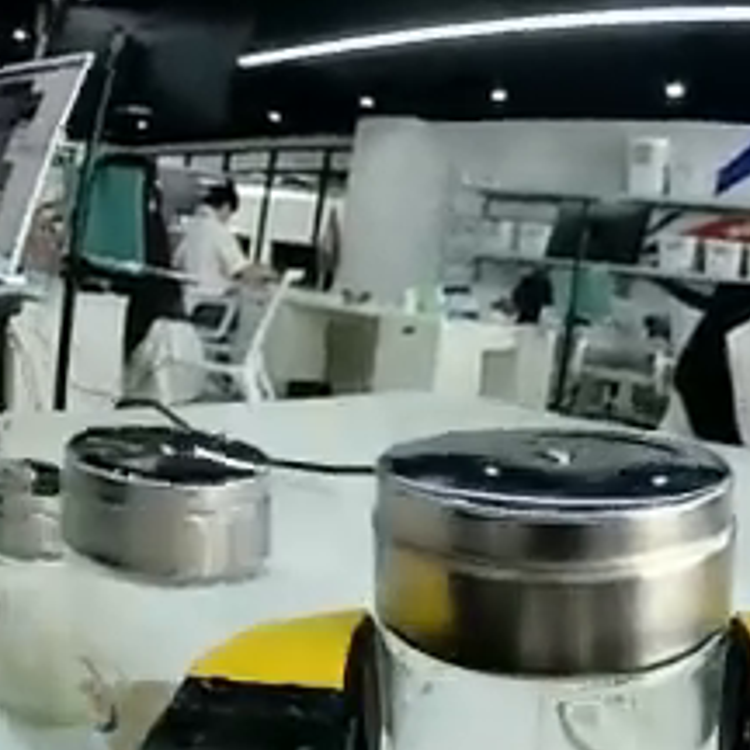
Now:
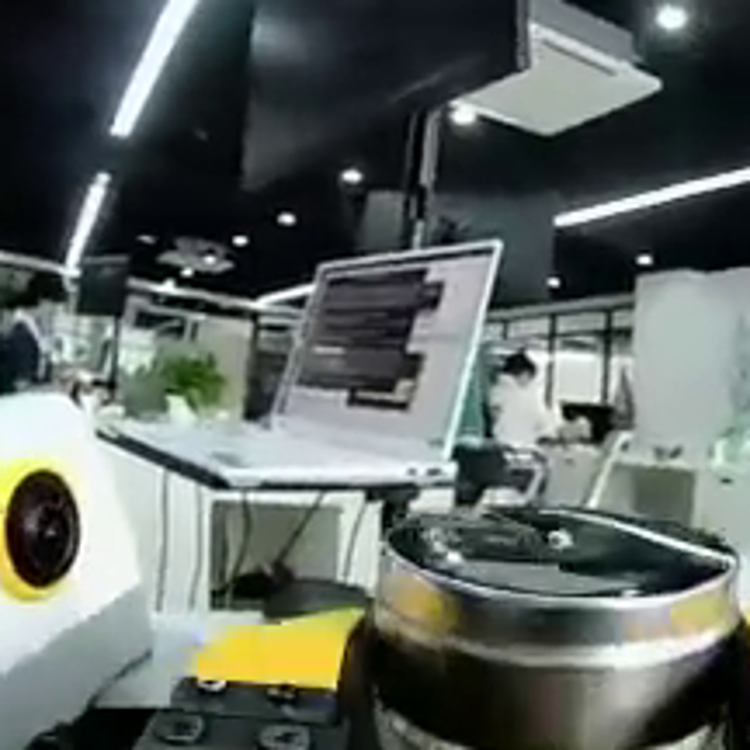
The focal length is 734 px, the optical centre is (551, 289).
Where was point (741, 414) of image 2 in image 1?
[446, 268]
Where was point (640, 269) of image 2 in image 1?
[362, 111]
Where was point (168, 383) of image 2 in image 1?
out of view
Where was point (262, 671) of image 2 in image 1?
on the gripper
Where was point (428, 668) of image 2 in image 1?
on the gripper
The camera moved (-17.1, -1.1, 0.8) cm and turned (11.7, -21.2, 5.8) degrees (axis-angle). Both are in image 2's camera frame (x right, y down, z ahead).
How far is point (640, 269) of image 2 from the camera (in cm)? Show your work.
Match in image 1: (362, 111)
Lens distortion: too large to triangulate
Depth by eye ≈ 649.6 cm
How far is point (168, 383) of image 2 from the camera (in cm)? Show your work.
Match in image 1: out of view, so can't triangulate
Depth by eye ≈ 294.0 cm
